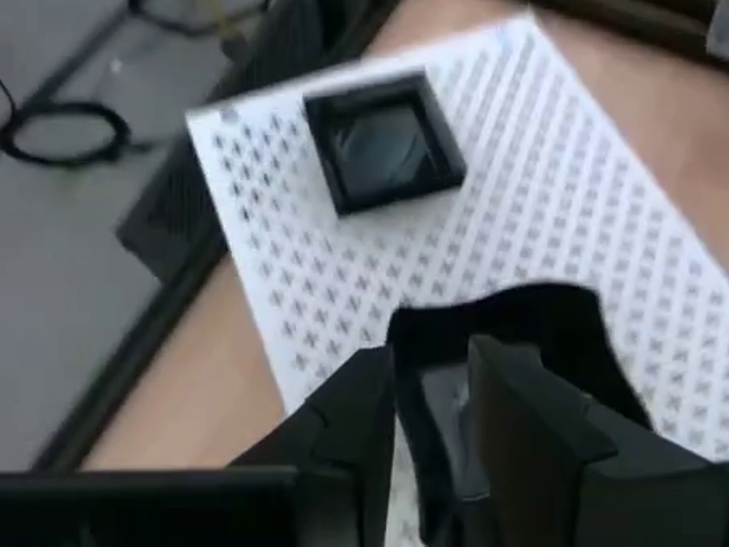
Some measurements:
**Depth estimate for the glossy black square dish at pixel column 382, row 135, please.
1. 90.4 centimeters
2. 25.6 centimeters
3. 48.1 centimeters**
2

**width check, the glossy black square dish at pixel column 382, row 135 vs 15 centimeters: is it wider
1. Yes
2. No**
2

